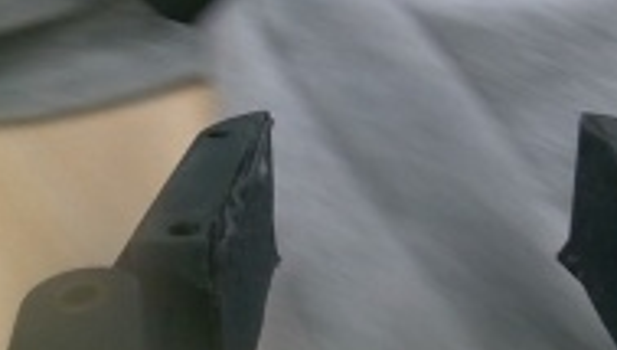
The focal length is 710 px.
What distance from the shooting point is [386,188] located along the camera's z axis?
5.72 inches

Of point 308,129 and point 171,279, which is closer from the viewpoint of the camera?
point 171,279

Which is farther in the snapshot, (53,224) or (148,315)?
(53,224)

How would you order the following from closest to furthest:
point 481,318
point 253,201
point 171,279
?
point 171,279, point 253,201, point 481,318

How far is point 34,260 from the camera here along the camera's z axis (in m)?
0.153

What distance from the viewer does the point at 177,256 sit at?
7.4cm

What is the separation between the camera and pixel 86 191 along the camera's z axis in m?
0.161

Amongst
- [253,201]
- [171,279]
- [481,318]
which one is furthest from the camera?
[481,318]

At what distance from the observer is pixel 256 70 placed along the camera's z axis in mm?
163

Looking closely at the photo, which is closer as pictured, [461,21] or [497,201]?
[497,201]

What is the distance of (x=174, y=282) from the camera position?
74mm

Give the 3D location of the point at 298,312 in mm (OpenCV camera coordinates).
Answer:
(-1, 22, 120)

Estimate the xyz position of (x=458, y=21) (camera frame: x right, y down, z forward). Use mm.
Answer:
(35, -35, 159)

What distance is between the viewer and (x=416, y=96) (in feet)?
0.494

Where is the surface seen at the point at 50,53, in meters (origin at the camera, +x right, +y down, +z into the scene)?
(-0.064, -0.031, 0.181)

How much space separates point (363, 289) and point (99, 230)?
0.202ft

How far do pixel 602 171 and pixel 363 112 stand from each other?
0.070 meters

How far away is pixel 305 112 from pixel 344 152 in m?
0.014

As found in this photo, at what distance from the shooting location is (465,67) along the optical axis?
0.155 m

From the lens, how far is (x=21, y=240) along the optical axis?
0.156 m

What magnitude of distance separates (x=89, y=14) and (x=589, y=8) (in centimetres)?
12.2

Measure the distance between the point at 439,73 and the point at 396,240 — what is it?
38mm
